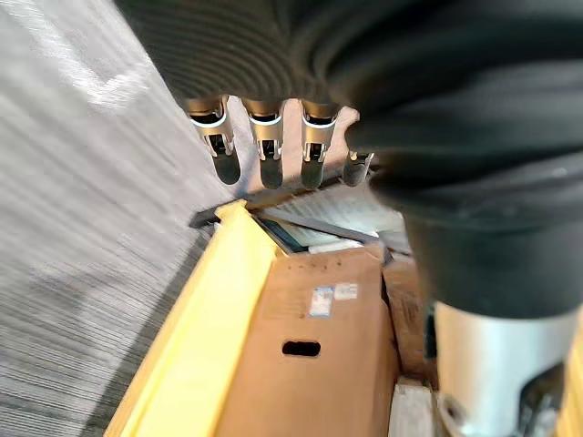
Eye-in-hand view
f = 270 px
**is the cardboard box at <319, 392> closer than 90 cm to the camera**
Yes

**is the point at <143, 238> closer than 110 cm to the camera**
Yes

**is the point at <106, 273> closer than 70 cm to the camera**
Yes

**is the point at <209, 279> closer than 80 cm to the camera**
Yes

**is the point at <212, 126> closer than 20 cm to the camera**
Yes

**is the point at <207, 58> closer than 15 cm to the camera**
Yes

